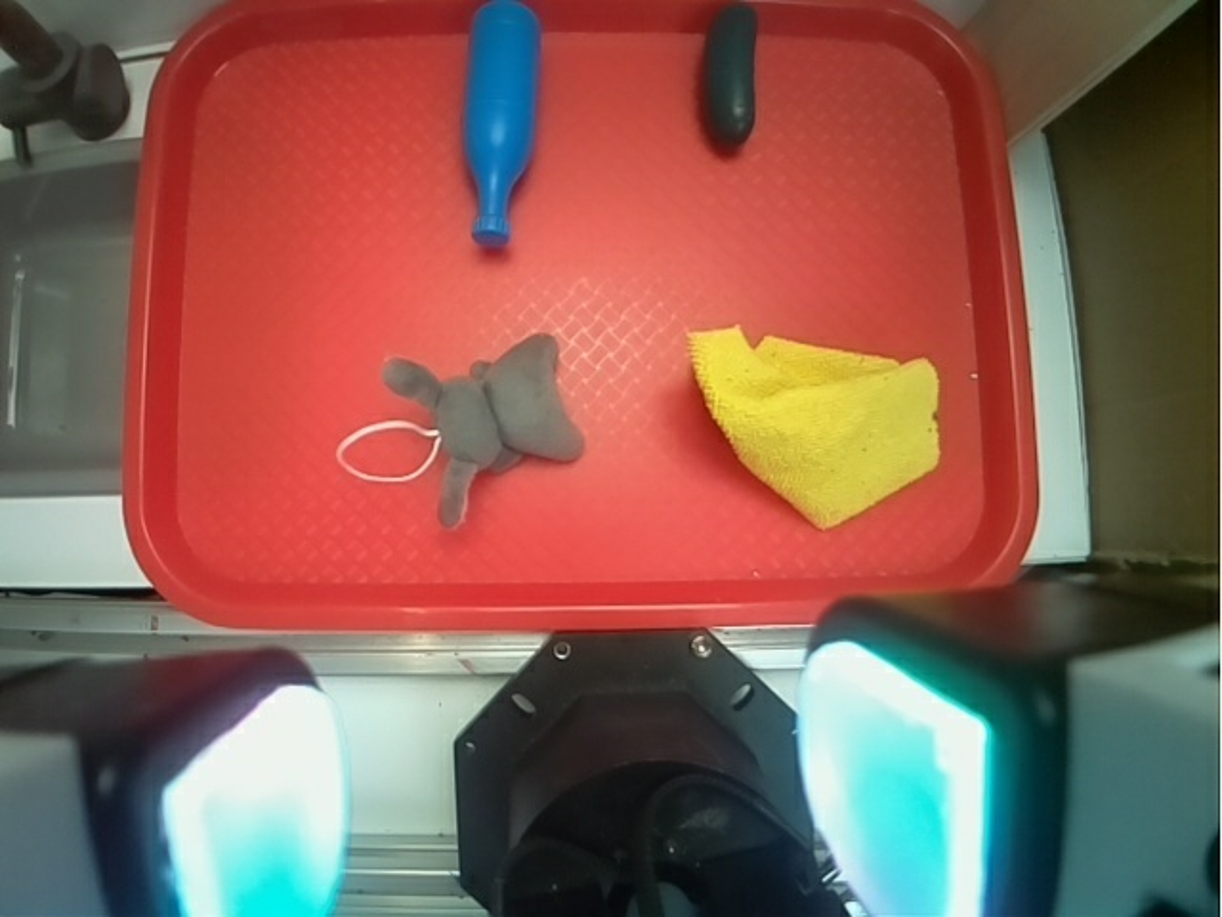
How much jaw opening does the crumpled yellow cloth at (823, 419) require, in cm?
7.0 cm.

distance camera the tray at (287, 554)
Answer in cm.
28.1 cm.

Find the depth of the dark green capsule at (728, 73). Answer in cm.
27.3 cm.

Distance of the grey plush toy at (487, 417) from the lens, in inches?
10.2 in.

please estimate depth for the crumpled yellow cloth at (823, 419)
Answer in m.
0.239 m.

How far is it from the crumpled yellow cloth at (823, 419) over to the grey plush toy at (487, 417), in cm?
13.3 cm.

